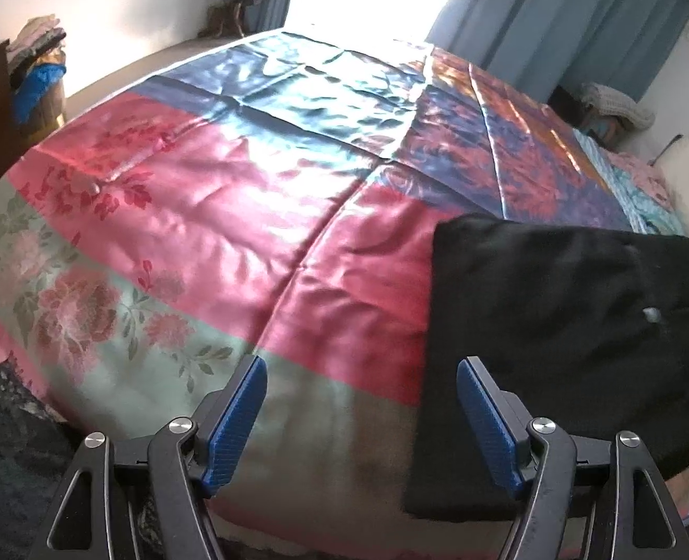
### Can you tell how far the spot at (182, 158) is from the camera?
approx. 302 mm

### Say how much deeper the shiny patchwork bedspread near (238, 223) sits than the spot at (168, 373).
approx. 91 mm

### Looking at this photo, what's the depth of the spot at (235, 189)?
approx. 298 mm

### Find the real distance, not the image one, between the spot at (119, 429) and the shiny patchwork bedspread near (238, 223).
approx. 194 mm

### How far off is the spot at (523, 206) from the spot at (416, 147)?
approx. 208 mm

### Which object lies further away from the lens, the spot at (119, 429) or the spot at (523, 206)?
the spot at (523, 206)

